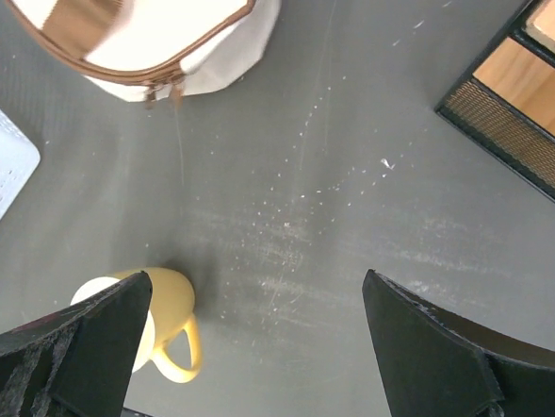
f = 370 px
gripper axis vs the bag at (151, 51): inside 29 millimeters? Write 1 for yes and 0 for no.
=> 0
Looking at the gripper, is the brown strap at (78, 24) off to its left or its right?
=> Left.
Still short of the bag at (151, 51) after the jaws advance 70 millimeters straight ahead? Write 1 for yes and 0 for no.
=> 1
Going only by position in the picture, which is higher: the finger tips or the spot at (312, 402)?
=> The finger tips.
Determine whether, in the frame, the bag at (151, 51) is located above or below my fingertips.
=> Above.
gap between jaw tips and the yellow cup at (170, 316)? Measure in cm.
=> 19.4 centimeters.
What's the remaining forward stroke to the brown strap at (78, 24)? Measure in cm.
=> 13.3 centimeters.
